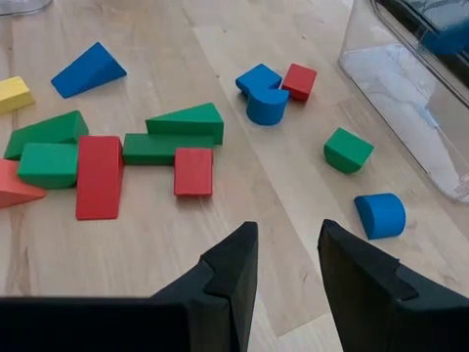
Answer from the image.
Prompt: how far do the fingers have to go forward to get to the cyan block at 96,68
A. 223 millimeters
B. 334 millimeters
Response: A

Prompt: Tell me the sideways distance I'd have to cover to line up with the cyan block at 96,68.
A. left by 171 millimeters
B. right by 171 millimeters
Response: A

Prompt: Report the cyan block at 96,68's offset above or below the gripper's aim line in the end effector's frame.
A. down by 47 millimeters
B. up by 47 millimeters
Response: B

